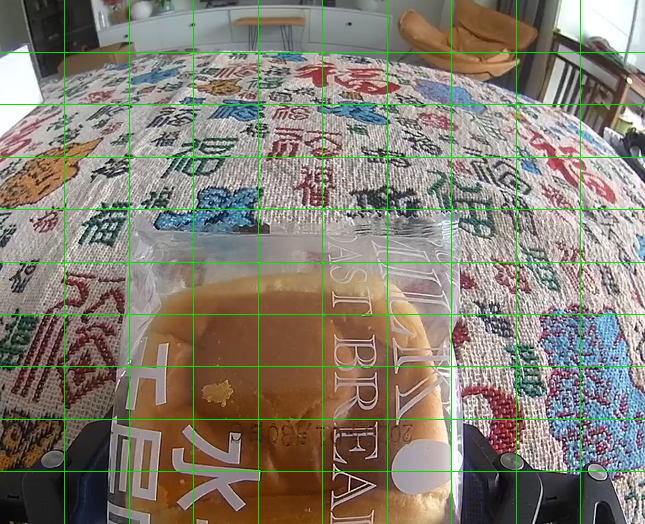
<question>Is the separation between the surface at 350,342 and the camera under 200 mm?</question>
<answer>yes</answer>
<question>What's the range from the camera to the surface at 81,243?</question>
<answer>151 mm</answer>
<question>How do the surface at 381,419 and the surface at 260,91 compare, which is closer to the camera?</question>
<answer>the surface at 381,419</answer>
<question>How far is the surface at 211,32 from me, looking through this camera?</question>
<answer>2117 mm</answer>
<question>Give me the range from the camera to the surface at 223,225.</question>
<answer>167 mm</answer>
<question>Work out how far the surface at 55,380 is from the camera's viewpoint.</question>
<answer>100 mm</answer>
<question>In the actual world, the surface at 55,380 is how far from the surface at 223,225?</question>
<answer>109 mm</answer>
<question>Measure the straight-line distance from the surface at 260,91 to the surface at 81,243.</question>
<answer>226 mm</answer>
